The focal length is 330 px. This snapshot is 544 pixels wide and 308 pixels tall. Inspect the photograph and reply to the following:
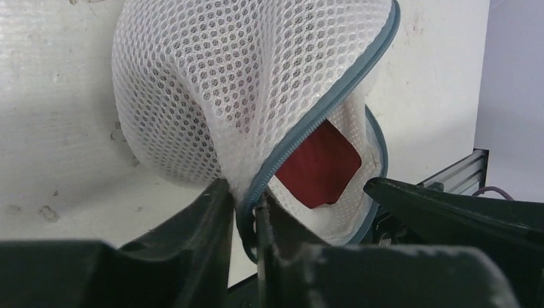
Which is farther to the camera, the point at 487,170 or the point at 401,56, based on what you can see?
the point at 487,170

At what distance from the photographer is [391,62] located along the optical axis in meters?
0.39

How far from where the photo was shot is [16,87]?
15.6cm

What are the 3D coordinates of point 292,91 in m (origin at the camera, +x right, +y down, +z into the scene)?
(0.007, -0.022, 0.114)

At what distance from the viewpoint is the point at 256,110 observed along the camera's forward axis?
0.12 meters

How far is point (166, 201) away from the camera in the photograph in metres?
0.22

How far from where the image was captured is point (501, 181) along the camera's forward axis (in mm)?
658

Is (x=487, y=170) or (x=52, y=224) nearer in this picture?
(x=52, y=224)

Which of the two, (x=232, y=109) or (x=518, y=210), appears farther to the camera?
(x=518, y=210)

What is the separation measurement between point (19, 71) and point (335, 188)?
0.19 m

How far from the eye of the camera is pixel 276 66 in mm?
116

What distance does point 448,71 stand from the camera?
0.50m

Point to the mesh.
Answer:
(236, 62)

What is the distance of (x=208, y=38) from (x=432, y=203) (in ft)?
0.46

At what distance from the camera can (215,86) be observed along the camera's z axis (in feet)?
0.41

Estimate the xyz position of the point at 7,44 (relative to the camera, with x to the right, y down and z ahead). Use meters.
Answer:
(-0.130, -0.054, 0.150)

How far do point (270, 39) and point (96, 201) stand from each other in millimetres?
147

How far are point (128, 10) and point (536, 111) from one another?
2.269ft
